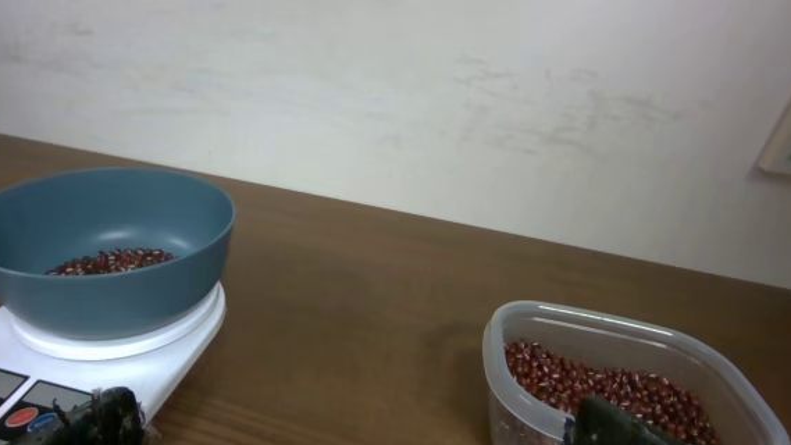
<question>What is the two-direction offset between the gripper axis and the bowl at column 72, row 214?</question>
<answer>The alignment correction needed for the bowl at column 72, row 214 in the end effector's frame is 236 millimetres to the left and 55 millimetres down.</answer>
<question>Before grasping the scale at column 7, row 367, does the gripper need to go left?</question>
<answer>yep</answer>
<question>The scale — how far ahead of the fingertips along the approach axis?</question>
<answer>Around 155 millimetres forward.</answer>
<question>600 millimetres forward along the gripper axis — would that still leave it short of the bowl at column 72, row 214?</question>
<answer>nope</answer>
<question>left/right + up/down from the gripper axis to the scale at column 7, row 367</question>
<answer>It's 227 millimetres to the left and 117 millimetres down in the gripper's frame.</answer>
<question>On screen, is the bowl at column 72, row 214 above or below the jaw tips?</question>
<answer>In the image, the bowl at column 72, row 214 is above the jaw tips.</answer>
